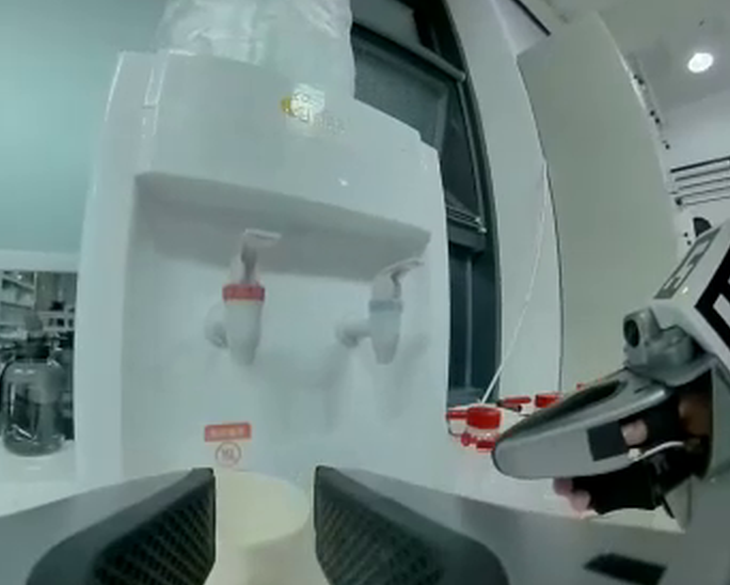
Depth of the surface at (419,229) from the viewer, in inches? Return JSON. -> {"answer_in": 11}
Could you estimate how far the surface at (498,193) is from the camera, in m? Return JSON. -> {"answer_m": 1.43}
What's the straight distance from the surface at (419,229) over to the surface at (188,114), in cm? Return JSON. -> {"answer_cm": 20}
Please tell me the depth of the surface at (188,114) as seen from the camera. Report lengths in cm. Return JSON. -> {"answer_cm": 16}
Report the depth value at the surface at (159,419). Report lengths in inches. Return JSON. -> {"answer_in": 6}
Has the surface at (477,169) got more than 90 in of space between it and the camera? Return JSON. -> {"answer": false}
